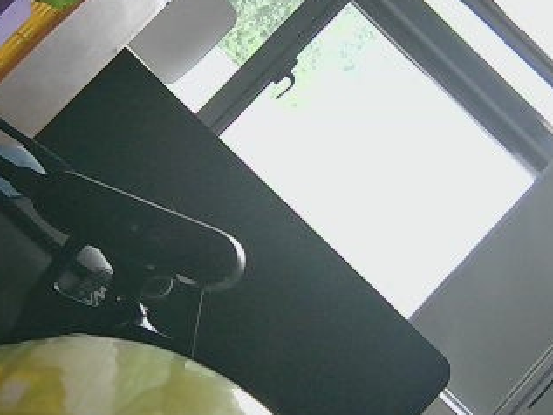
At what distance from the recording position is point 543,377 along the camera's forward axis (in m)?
1.45

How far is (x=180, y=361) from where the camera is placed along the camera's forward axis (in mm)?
144

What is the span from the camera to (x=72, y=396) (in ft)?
0.38

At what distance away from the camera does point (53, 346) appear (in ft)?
0.46

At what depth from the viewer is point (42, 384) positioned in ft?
0.39

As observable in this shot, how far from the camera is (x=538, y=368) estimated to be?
1.45m
